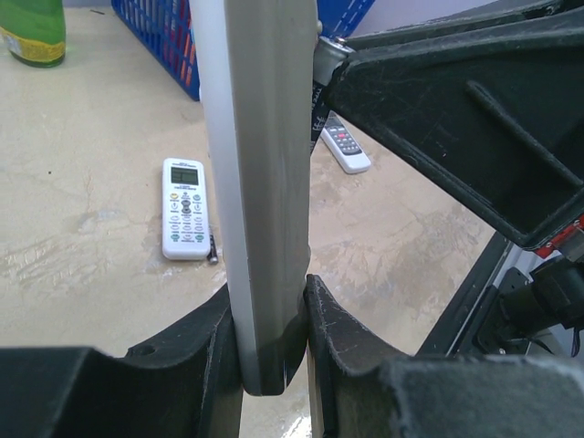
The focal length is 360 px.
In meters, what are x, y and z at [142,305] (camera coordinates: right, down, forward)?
(-0.149, 0.080, 0.341)

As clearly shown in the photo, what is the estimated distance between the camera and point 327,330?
0.286ft

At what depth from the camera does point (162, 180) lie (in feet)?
1.331

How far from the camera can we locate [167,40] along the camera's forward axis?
1.622ft

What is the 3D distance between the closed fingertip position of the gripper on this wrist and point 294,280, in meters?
0.053

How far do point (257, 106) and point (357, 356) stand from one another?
5.2 cm

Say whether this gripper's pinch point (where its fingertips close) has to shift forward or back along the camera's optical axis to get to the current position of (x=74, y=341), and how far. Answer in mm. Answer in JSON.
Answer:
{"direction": "forward", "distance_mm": 153}

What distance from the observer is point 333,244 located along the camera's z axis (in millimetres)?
481

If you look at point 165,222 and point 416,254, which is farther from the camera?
point 416,254

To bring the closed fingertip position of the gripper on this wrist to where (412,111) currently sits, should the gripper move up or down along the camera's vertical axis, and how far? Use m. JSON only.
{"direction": "up", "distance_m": 0.053}

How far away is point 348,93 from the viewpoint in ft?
0.277

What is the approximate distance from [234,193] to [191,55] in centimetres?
47.1

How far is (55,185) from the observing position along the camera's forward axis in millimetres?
371

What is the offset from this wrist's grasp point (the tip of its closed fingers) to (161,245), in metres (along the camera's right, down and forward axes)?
(-0.132, 0.000, 0.217)

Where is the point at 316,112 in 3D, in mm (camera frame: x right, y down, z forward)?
(5, -27, 88)

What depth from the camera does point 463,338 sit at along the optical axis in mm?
478

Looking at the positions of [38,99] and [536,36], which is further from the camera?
[38,99]

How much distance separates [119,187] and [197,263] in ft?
0.412

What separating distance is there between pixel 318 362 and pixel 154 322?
0.304 m

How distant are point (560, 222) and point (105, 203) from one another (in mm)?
399

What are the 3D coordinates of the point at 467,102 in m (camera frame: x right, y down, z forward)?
(0.044, -0.031, 0.092)

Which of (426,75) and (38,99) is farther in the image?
(38,99)

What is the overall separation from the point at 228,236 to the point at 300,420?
320 millimetres

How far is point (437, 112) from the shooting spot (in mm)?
92

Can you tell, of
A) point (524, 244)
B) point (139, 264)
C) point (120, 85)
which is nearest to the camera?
point (524, 244)

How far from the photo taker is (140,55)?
0.537 m

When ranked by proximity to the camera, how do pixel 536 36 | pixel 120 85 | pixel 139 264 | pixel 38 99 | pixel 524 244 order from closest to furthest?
pixel 536 36
pixel 524 244
pixel 139 264
pixel 38 99
pixel 120 85
